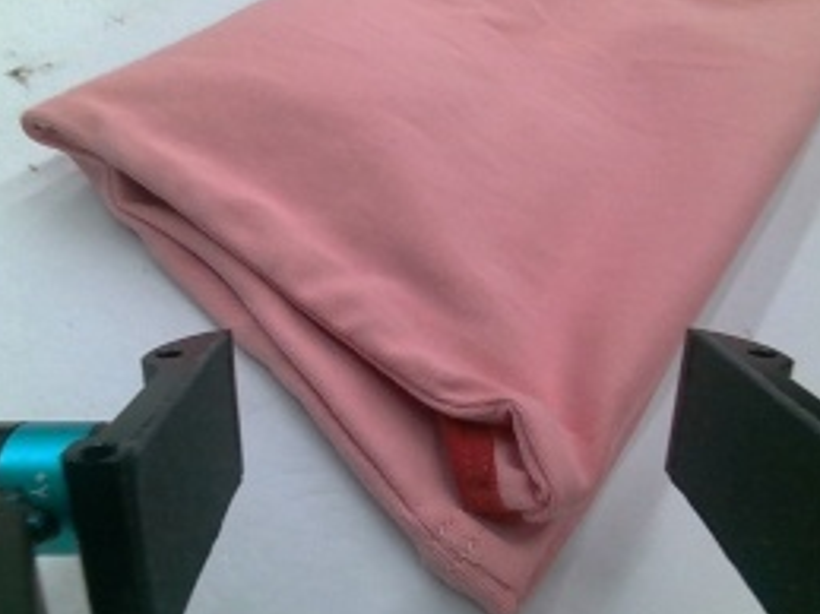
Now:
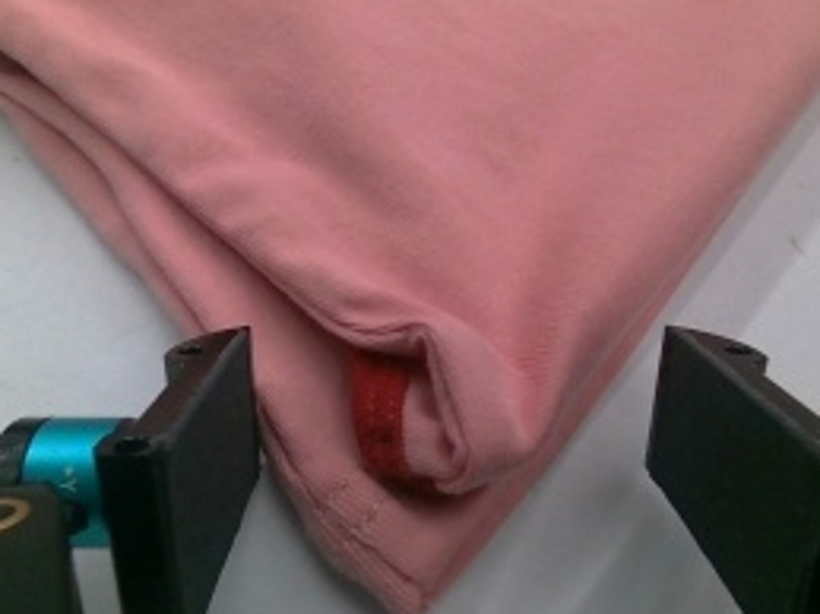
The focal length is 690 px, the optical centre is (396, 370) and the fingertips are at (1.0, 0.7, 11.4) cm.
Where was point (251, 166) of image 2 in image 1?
[352, 279]
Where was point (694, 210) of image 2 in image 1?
[683, 314]
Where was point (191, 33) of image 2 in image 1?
[295, 177]
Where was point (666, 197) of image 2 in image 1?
[658, 302]
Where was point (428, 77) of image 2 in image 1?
[476, 209]
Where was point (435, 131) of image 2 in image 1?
[486, 252]
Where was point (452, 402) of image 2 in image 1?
[535, 456]
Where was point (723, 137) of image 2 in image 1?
[691, 256]
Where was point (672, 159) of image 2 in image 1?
[662, 275]
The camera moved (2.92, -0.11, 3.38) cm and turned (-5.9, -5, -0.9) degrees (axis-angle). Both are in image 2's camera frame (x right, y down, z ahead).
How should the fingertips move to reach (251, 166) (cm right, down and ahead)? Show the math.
In image 1: (352, 279)
Lens distortion: small
With the camera's turn undone = (352, 279) rotated by (5.9, 5, 0.9) degrees = (414, 205)
Shift in x = 414 - 251 = 163 px
Pixels from centre = 414 - 396 = 18 px
Depth = (focal length * move right - pixels from centre * move ahead) / shift = (690 * 2.92 - 18 * 3.38) / 163 = (2014.8 - 60.84) / 163 = 1953.96 / 163 = 12.0 cm
Right of the camera = (x - centre x) * depth / focal length = (251 - 396) * 12.0 / 690 = -2.5 cm
Down from the camera = (y - centre y) * depth / focal length = (166 - 370) * 12.0 / 690 = -3.5 cm
From the fingertips = (right, down, depth) - fingertips = (-2.5, -3.5, 12.0) - (1.0, 0.7, 11.4) = (-3.5, -4.2, 0.6) cm
Between the fingers? no
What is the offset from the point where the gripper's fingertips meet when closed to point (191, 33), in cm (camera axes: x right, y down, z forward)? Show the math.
In image 1: (295, 177)
Lens distortion: small
With the camera's turn undone = (295, 177) rotated by (5.9, 5, 0.9) degrees = (357, 99)
Shift in x = 357 - 191 = 166 px
Pixels from centre = 357 - 396 = -39 px
Depth = (focal length * move right - pixels from centre * move ahead) / shift = (690 * 2.92 - (-39) * 3.38) / 166 = (2014.8 - (-131.82)) / 166 = 2146.62 / 166 = 12.9 cm
Right of the camera = (x - centre x) * depth / focal length = (191 - 396) * 12.9 / 690 = -3.8 cm
Down from the camera = (y - centre y) * depth / focal length = (33 - 370) * 12.9 / 690 = -6.3 cm
From the fingertips = (right, down, depth) - fingertips = (-3.8, -6.3, 12.9) - (1.0, 0.7, 11.4) = (-4.8, -7.0, 1.5) cm
Between the fingers? no
